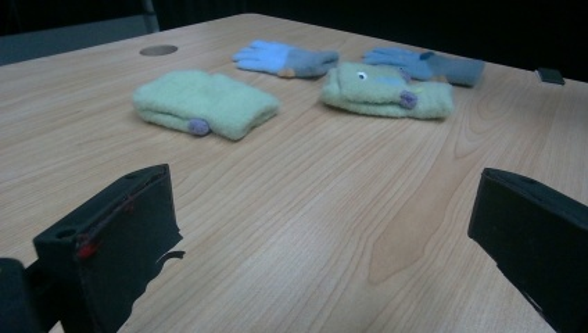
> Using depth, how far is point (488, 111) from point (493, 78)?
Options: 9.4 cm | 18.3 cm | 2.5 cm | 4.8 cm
9.4 cm
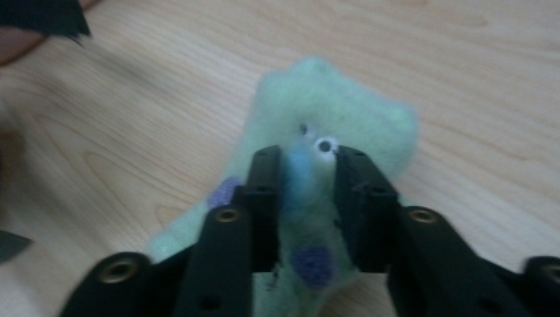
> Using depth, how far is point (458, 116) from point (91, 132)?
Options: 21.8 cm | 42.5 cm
21.8 cm
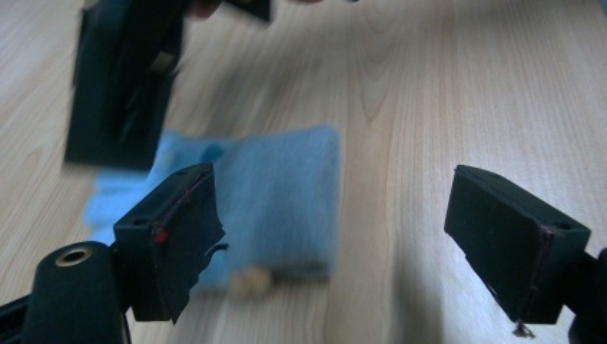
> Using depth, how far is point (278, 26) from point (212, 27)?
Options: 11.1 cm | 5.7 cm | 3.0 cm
5.7 cm
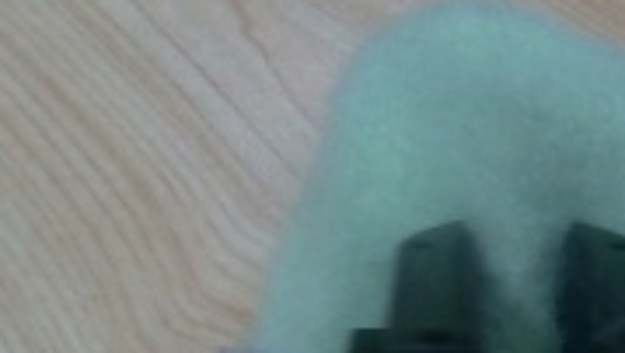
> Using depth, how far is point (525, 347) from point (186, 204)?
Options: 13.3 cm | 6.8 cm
6.8 cm
